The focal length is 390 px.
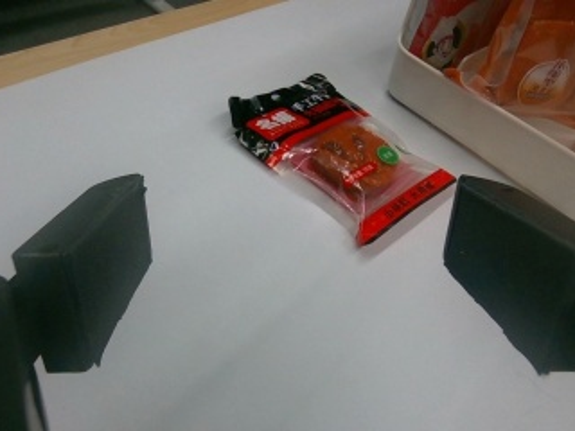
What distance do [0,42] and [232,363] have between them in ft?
5.703

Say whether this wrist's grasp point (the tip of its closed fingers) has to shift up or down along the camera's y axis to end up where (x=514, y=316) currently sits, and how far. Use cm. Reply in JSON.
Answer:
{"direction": "down", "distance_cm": 2.5}

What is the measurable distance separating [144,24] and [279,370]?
0.378 meters

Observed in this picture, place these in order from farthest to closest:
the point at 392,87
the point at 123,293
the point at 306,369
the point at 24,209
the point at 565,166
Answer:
the point at 392,87 > the point at 565,166 > the point at 24,209 > the point at 306,369 > the point at 123,293

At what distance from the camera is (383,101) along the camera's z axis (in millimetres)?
363

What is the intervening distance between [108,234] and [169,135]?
22.8 cm

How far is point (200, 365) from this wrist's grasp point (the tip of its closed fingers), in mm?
124

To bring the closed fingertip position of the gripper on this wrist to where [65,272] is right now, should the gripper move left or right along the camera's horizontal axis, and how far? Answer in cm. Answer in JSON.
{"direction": "left", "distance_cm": 3.8}

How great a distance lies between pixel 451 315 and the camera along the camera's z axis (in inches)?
9.30

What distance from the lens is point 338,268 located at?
0.242 metres

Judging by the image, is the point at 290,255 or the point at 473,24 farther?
the point at 473,24

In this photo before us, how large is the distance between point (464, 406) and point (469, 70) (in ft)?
0.804

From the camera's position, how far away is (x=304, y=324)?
0.216 metres

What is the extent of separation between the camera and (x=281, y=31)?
1.363 ft

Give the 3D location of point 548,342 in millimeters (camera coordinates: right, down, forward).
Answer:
(49, 24, 74)

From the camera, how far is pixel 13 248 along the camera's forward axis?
0.212 metres

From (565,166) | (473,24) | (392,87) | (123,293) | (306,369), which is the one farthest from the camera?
(392,87)

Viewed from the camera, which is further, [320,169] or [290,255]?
[320,169]

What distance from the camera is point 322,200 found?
0.274 metres

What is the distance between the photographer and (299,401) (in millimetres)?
190

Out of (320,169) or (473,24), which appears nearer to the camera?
(320,169)

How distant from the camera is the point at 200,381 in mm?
187

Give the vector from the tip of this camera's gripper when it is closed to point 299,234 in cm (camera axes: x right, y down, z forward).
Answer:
(0.7, 1.7, 14.6)

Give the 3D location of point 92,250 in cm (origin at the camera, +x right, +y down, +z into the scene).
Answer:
(-3.6, 0.7, 7.1)

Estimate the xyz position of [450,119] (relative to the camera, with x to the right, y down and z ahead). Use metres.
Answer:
(0.135, -0.080, 0.329)

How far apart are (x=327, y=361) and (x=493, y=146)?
0.725 ft

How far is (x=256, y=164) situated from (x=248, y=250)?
7.6 cm
